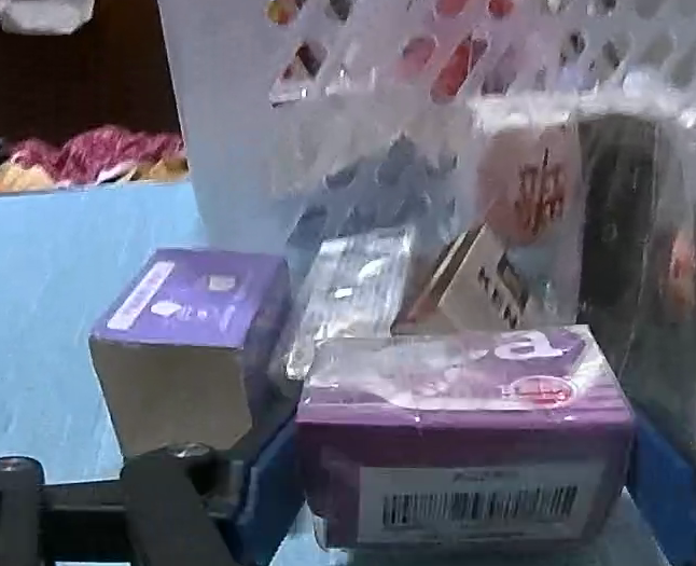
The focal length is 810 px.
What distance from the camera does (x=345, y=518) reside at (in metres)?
0.137

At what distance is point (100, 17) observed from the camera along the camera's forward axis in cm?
223.6

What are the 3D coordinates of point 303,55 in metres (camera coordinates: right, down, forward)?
(-0.014, -0.067, 0.232)

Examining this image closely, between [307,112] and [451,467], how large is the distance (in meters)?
0.141

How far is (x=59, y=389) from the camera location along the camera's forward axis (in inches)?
9.33

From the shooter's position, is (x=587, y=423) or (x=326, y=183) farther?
(x=326, y=183)

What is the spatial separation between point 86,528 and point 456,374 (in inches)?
2.82

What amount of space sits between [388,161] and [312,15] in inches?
2.14

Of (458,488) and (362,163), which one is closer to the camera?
(458,488)

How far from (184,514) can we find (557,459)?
0.219 ft

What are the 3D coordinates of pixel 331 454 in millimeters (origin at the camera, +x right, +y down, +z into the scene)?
(-3, 29, 133)

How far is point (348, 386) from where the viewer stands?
14.0 cm

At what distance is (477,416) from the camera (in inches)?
5.09

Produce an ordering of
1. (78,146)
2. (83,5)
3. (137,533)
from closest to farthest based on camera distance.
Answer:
(137,533) < (78,146) < (83,5)

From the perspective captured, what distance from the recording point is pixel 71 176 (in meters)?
1.161

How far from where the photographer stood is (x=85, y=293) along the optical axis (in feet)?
0.948

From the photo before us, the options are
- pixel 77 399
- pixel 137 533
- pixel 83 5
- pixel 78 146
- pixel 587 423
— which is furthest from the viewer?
pixel 83 5

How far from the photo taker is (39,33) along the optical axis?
2.228m

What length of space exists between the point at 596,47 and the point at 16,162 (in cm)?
114.6

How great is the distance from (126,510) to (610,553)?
0.119 meters

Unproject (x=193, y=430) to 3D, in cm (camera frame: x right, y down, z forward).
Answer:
(-3.8, 3.6, 19.3)

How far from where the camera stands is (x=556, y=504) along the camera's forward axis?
0.441 ft

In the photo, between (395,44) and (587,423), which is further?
(395,44)
